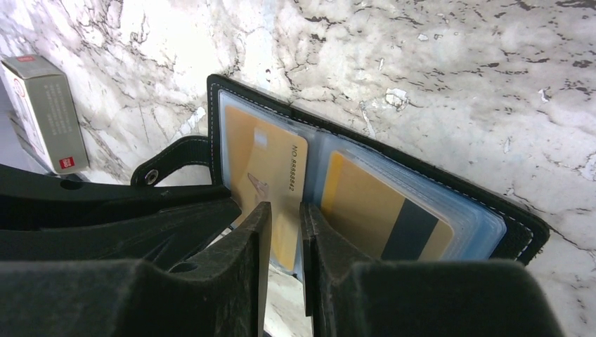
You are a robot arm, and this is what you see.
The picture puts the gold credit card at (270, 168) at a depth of fifteen centimetres.
